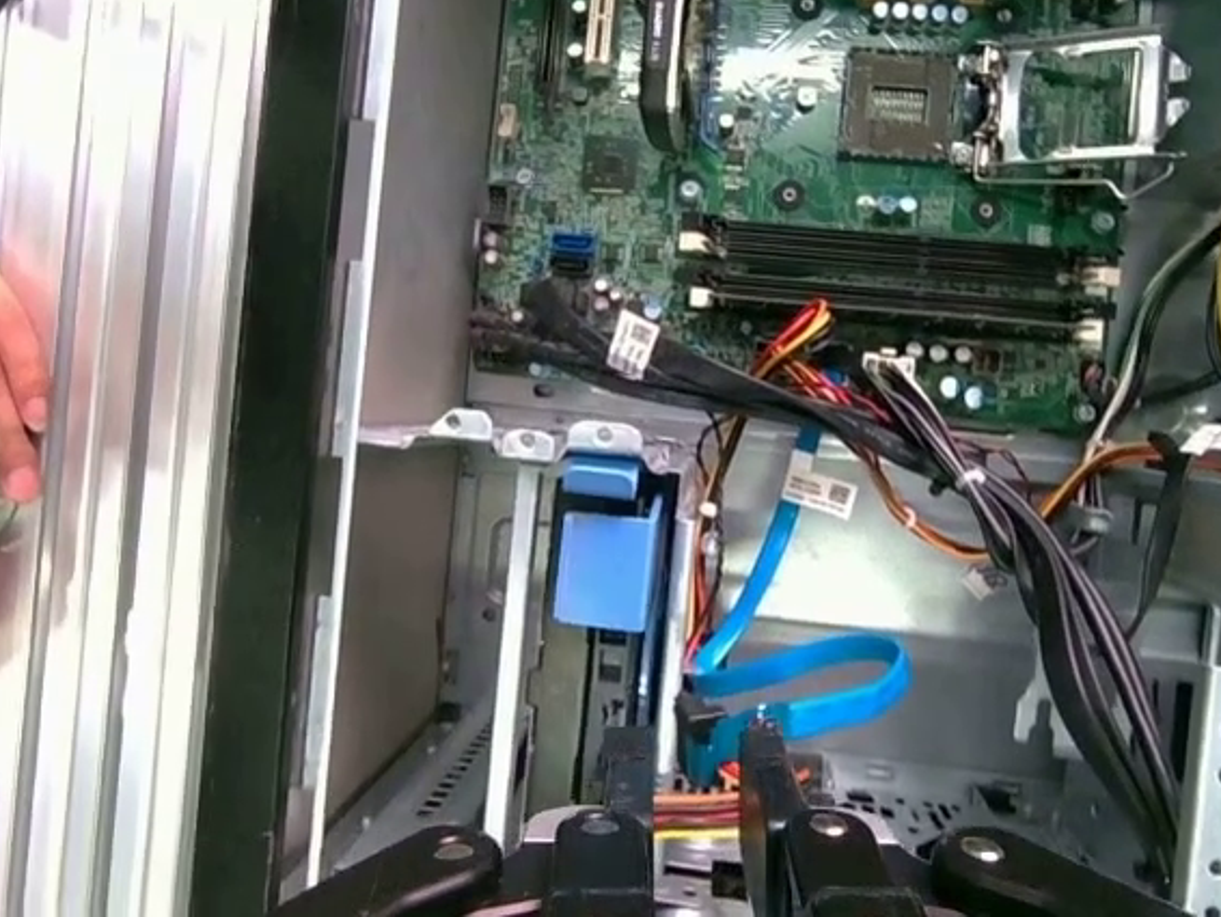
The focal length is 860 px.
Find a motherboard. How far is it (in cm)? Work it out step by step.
Pixel: (883, 98)
Endpoints: (499, 93), (1163, 166)
Size in the image = √((1163 - 499)² + (166 - 93)²) = 668 px
Real size ≈ 24.9 cm
Depth = focal length · real size / size in the image = 860 · 24.9 / 668 = 32.1 cm
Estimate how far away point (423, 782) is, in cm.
27.3
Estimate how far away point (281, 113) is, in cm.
18.8
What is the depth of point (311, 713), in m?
0.20
